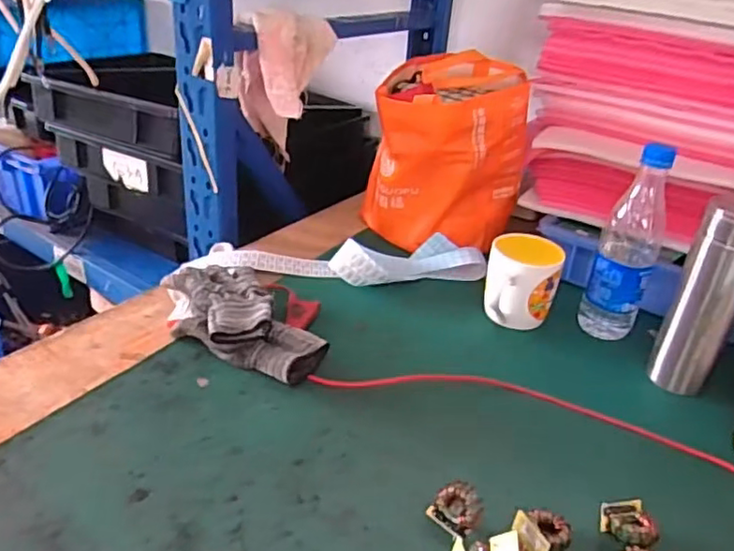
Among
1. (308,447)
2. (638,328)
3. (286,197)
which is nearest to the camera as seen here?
(308,447)

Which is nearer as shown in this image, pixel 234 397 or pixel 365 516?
pixel 365 516

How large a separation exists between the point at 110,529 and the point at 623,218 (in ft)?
1.873

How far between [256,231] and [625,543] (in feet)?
2.071

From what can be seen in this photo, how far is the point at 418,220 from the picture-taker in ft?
2.795

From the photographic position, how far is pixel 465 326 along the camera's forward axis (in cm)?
76.3

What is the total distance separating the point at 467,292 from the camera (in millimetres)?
770

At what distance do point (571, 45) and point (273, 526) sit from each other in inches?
28.14

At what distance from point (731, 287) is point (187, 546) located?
53.8 cm

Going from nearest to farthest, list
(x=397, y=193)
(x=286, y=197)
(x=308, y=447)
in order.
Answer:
1. (x=308, y=447)
2. (x=397, y=193)
3. (x=286, y=197)

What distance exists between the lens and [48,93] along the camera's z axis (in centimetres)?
101.8

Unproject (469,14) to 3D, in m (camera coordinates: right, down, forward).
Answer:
(0.192, -0.489, 1.167)

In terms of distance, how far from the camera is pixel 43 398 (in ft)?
1.866

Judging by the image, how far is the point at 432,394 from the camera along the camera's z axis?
1.943ft

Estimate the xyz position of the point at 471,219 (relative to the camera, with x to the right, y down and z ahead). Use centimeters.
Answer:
(14.2, -7.6, 84.8)

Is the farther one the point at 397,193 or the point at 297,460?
the point at 397,193

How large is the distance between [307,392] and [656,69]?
0.603m

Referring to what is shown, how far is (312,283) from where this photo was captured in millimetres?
797

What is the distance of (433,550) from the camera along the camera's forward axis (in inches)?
18.38

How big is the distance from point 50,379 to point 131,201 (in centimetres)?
54.1

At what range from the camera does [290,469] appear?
0.524 m

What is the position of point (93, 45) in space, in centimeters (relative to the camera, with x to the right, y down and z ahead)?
(-69.1, -58.0, 157.1)

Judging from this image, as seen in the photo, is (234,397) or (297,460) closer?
(297,460)
